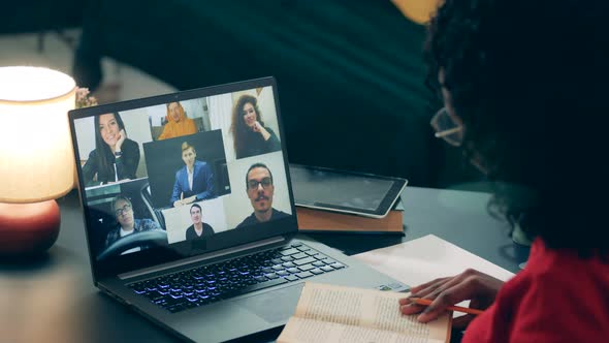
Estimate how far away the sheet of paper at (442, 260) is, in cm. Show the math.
Opposite edges: (353, 256), (513, 275)
Real size ≈ 25.7 cm
Size in the image = √((513 − 353)² + (275 − 256)²) = 161 px
Focal length ≈ 1370 px
Depth = focal length × real size ÷ size in the image = 1370 × 25.7 ÷ 161 = 218.7 cm
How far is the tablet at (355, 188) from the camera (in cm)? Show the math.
Opposite edges: (291, 183), (400, 198)
Real size ≈ 18.8 cm
Size in the image = √((400 − 291)² + (198 − 183)²) = 110 px
Depth = focal length × real size ÷ size in the image = 1370 × 18.8 ÷ 110 = 234.1 cm
